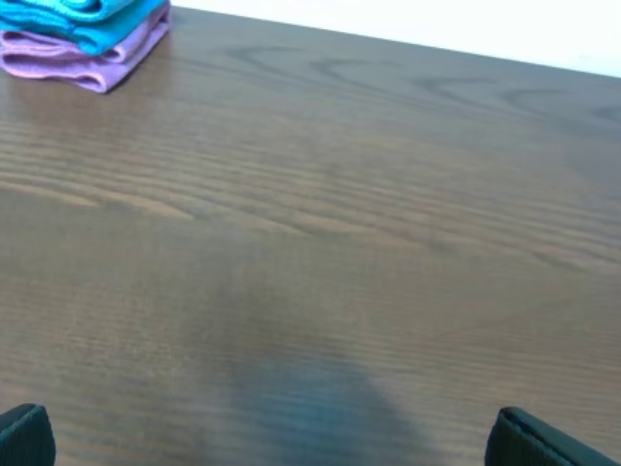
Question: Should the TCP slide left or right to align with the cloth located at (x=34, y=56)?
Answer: Left

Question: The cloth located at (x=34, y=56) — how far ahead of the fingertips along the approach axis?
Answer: 13.7 in

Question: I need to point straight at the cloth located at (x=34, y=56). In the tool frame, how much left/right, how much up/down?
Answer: 7.4 in left; 2.2 in up

